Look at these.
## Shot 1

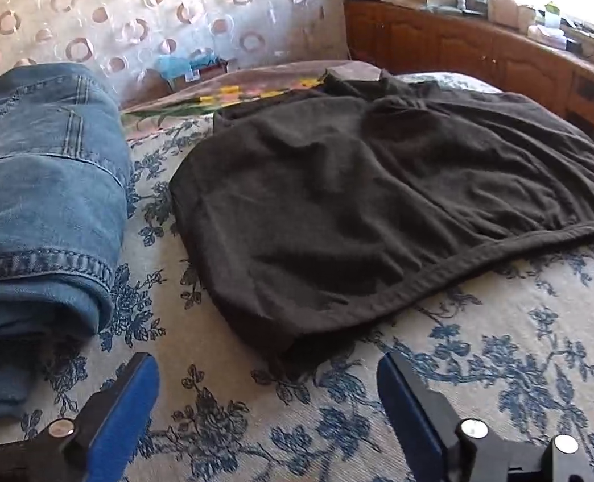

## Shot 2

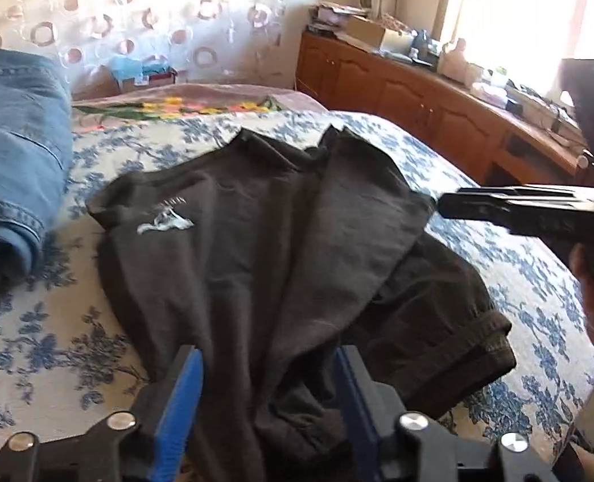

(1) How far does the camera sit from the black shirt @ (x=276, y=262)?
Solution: 0.212 metres.
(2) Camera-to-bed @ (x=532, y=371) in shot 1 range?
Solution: 0.126 metres.
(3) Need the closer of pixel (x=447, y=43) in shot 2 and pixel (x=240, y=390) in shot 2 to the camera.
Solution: Pixel (x=240, y=390) in shot 2.
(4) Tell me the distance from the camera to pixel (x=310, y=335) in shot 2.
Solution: 0.165 metres.
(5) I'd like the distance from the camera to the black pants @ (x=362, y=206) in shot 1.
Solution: 0.194 metres.
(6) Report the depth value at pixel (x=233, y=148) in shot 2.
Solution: 0.314 metres.
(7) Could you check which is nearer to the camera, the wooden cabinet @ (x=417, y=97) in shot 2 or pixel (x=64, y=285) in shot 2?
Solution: Pixel (x=64, y=285) in shot 2.
